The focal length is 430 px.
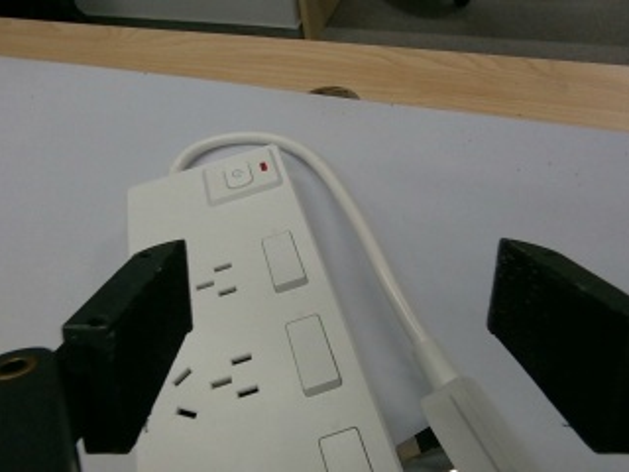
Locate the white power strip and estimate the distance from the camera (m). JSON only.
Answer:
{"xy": [280, 325], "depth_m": 0.167}

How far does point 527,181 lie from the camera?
0.23 meters

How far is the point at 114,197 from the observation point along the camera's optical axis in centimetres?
25.7

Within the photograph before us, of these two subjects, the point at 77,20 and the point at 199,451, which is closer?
the point at 199,451

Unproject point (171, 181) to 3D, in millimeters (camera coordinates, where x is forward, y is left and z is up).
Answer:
(223, 75, 28)

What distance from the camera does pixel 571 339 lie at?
8.0 cm

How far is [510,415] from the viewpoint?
0.16 m

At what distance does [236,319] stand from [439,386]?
0.08 m

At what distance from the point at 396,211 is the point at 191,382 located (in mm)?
130

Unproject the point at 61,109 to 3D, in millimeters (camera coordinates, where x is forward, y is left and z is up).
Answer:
(323, 195, 98)

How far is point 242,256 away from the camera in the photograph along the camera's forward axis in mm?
189

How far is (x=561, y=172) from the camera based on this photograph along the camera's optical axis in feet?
0.74

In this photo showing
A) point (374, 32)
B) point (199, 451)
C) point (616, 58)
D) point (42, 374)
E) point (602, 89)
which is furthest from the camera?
point (374, 32)

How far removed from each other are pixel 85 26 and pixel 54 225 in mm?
308

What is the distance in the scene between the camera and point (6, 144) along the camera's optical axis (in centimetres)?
30.5

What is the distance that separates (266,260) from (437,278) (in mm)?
79

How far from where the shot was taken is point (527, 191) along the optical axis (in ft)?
0.73

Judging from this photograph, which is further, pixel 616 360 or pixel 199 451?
pixel 199 451
